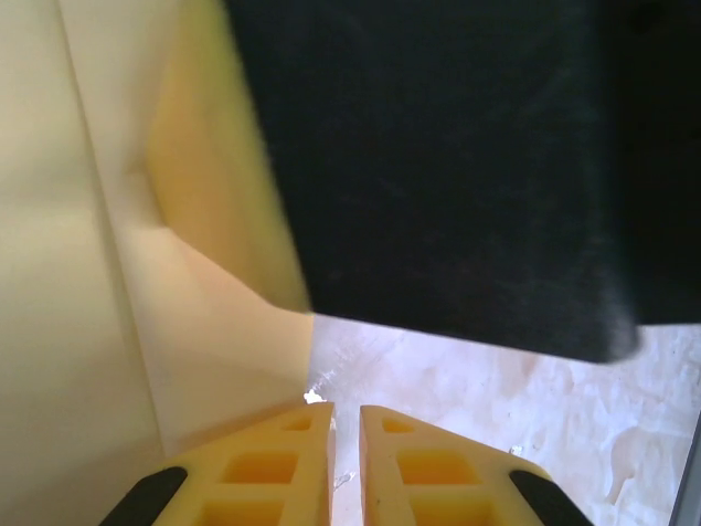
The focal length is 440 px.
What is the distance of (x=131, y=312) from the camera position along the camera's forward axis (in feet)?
0.245

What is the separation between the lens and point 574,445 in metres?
0.177

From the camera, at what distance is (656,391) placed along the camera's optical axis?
24.3 centimetres

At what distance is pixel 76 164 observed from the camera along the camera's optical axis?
2.78 inches

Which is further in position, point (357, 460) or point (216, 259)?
point (357, 460)

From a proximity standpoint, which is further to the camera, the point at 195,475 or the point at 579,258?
the point at 195,475

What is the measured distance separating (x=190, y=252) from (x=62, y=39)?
4.0 cm

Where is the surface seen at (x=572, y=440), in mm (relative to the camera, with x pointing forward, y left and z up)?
(176, -90, -72)

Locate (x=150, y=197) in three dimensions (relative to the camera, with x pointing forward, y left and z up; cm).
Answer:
(7.8, 3.6, 1.2)

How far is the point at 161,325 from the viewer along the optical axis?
0.077 meters

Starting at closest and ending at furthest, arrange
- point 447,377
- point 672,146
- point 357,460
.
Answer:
point 672,146, point 357,460, point 447,377

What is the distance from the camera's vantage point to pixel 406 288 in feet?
0.139

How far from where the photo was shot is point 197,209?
2.37 inches

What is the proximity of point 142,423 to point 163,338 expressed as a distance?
1.5 centimetres

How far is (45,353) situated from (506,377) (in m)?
0.132

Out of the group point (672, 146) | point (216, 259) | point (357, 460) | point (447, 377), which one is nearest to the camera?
point (672, 146)

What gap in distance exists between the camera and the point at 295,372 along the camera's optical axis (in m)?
0.094

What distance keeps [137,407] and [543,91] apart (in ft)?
0.248

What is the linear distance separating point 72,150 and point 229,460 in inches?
2.22

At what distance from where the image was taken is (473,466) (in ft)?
0.217

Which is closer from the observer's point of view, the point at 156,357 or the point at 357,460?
the point at 156,357

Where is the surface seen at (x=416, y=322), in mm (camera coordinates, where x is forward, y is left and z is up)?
(44, -7, -6)

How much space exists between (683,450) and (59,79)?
14.00 inches
